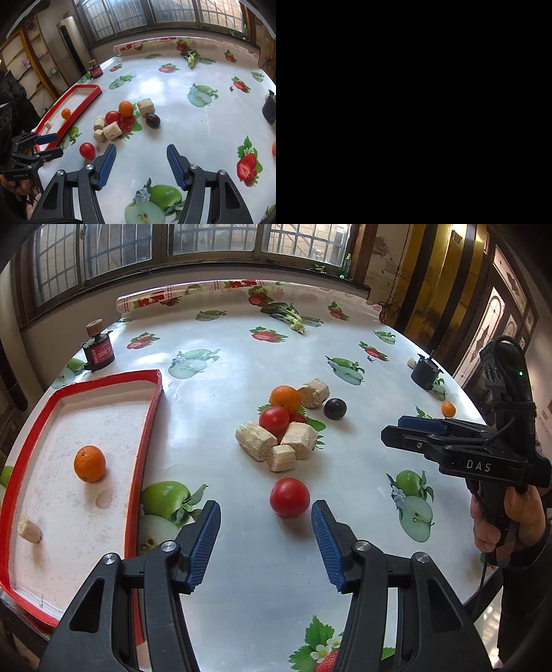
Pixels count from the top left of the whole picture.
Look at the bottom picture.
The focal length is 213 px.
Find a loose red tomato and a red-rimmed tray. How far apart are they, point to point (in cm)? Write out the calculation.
Loose red tomato: pixel (289, 498), depth ~ 16.1 cm
Red-rimmed tray: pixel (143, 443), depth ~ 17.5 cm
Difference across the image ~ 13.9 cm
Depth difference = 17.5 - 16.1 = 1.4 cm
Total distance = sqrt(difference across the image**2 + depth difference**2) = sqrt(13.9**2 + 1.4**2) = 14.0 cm
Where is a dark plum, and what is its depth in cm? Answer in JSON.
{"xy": [335, 409], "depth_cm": 24.7}
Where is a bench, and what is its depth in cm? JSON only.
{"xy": [345, 361], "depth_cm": 36.7}
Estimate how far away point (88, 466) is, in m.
0.147
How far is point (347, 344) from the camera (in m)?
0.429
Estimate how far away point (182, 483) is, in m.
0.183
